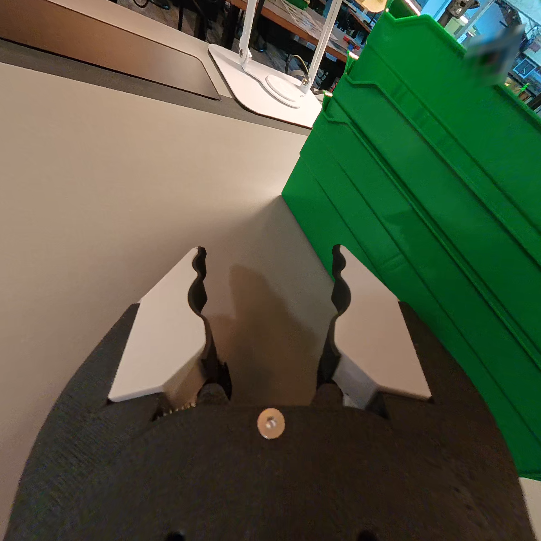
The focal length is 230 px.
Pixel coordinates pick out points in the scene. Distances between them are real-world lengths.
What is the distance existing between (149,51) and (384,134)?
31.5 cm

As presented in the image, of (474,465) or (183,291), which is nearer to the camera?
(474,465)

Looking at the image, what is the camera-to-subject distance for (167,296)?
0.09 meters

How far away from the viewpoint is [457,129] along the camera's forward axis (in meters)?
0.12

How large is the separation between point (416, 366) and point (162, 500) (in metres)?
0.07

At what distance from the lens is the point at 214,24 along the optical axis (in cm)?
224.7

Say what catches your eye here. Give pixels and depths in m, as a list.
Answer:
- beige table [117,175]: 0.177 m
- dark inset panel [117,58]: 0.245 m

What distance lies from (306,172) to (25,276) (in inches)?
8.44

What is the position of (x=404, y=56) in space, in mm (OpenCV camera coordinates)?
(77, -124, 131)

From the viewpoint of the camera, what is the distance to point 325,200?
0.21 metres

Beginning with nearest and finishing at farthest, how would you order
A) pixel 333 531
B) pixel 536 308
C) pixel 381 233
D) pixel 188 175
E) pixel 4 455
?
pixel 333 531 → pixel 4 455 → pixel 536 308 → pixel 381 233 → pixel 188 175

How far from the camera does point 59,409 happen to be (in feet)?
0.19

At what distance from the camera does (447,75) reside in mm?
119

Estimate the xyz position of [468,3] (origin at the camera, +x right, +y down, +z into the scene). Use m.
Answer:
(0.419, -0.566, 0.481)

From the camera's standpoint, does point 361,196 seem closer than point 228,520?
No

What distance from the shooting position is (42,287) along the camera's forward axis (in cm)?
12.3

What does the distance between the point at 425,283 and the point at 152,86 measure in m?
0.33

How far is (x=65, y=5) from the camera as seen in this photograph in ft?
0.81
